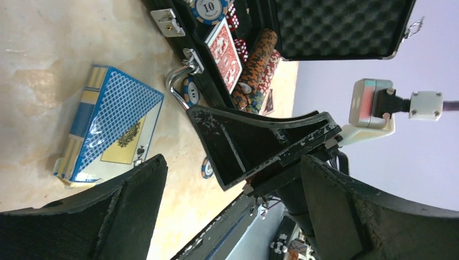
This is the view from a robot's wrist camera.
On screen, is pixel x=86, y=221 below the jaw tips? Yes.
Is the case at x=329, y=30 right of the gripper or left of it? That's right.
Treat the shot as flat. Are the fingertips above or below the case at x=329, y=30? The fingertips appear below the case at x=329, y=30 in the shot.
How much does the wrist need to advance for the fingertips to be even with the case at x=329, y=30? 32.3 centimeters.
